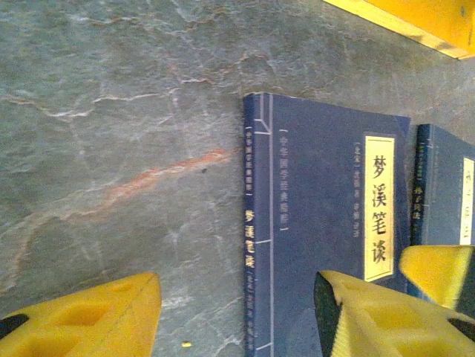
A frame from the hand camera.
What's the fingertip-to-target distance if the target is the yellow label at [378, 146] in inches? A rough figure will do.
Approx. 6 in.
How close are the fingertips to the book at [327, 204], distance-wise in inches? A rough figure will do.
Approx. 3 in.
